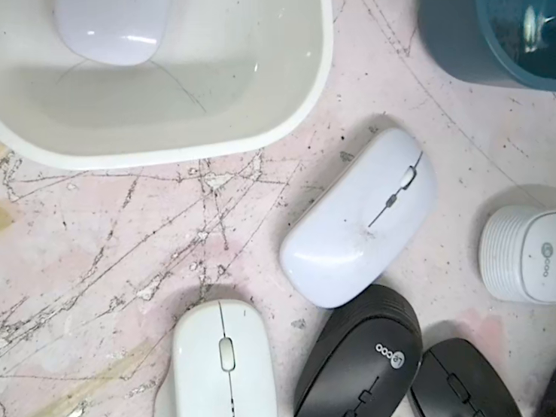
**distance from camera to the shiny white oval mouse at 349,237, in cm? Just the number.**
28.7

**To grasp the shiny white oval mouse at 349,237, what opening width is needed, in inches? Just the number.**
2.2

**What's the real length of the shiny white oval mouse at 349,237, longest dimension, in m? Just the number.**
0.108

